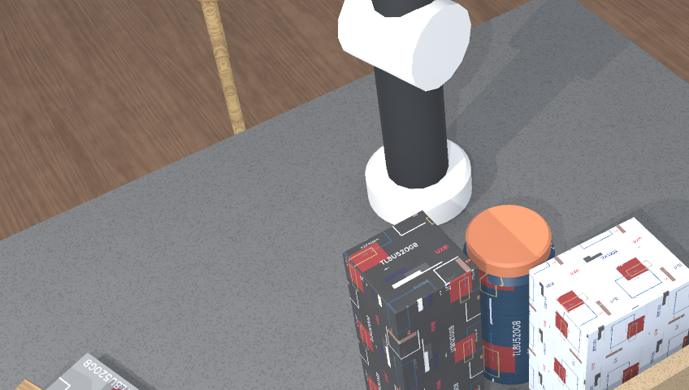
### Compute the norm of the vector from the jar near column 506, row 284 to pixel column 379, row 361. Write numbers in words.
eleven centimetres

### Compute the norm of the vector from pixel column 389, row 140 to pixel column 379, row 264. Write numbers in words.
twenty-six centimetres

### Compute the norm of the vector from pixel column 379, row 182 to pixel column 547, row 154. Write numbers in words.
seventeen centimetres

### Compute the norm of the vector from pixel column 378, row 378 to pixel column 371, row 123. Write numbers in words.
thirty-eight centimetres

### What depth would a depth sensor at the camera report for pixel column 379, row 361? Write numbers in words.
eighty centimetres

### For this image, determine the depth of pixel column 547, row 154. Write numbers in words.
one hundred seven centimetres

### Work out how far pixel column 379, row 264 is from the camera's viewpoint. Write numbers in words.
seventy-four centimetres

